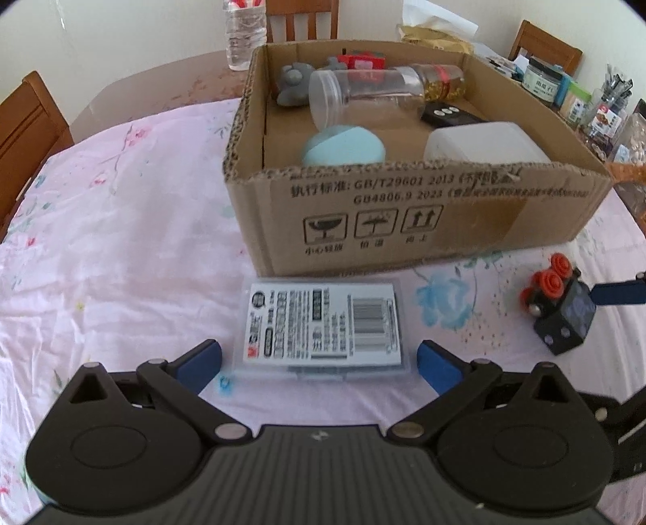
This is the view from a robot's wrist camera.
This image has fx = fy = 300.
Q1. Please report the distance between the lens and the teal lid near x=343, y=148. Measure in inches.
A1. ~7.0 inches.

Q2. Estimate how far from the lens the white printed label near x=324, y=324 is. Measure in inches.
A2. ~5.7 inches.

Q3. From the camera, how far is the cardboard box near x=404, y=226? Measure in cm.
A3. ~14.1 centimetres.

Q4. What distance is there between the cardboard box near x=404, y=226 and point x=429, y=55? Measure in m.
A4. ~0.269 metres.

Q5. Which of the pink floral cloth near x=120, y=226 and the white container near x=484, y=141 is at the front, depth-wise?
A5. The white container.

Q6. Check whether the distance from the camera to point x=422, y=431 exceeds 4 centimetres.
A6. Yes.

